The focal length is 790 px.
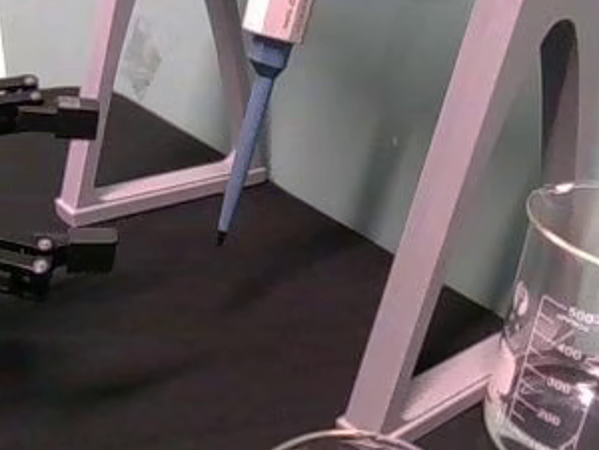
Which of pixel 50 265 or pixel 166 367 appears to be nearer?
pixel 50 265

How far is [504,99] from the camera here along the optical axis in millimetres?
308

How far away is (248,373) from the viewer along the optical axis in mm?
405

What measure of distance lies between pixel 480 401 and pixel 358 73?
0.794 feet

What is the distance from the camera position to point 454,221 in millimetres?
319

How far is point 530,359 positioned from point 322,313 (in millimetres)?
156

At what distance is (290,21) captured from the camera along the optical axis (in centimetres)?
36.2

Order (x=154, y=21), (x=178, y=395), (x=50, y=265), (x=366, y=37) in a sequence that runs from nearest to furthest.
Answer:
1. (x=50, y=265)
2. (x=178, y=395)
3. (x=366, y=37)
4. (x=154, y=21)

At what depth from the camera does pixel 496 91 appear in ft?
0.990

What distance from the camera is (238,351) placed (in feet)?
1.380

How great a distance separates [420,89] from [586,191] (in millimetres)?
155

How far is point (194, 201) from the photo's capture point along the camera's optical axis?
589 mm

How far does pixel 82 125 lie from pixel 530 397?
23.0 centimetres

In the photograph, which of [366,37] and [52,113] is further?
[366,37]

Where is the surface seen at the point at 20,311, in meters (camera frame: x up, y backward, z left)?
(-0.048, -0.438, 0.154)

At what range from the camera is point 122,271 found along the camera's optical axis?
19.16 inches

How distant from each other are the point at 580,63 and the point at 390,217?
22.1 cm

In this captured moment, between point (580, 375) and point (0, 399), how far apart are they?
10.33 inches

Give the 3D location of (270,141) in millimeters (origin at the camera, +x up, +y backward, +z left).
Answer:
(65, -624, 22)

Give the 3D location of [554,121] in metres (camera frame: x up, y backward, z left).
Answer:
(0.048, -0.362, -0.118)

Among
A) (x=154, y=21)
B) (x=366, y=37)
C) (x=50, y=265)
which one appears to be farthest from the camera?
(x=154, y=21)

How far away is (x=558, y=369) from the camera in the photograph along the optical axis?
0.323m

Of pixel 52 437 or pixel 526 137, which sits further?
pixel 526 137
